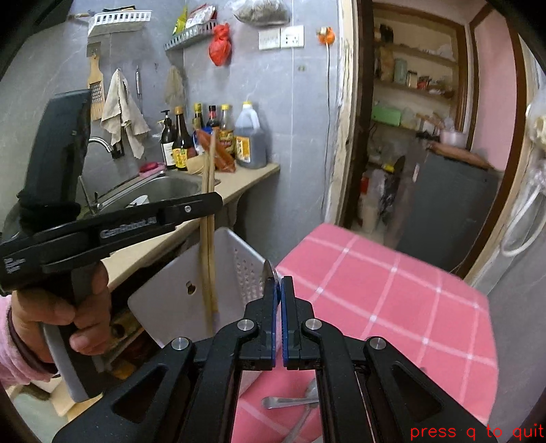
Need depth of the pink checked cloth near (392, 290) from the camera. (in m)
About 0.312 m
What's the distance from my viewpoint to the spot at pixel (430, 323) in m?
About 0.249 m
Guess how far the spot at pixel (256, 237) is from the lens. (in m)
About 1.079 m
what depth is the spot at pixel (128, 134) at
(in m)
About 0.620 m
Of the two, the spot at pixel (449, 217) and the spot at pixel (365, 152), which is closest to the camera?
The spot at pixel (449, 217)
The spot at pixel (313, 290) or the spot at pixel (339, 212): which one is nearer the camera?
The spot at pixel (313, 290)
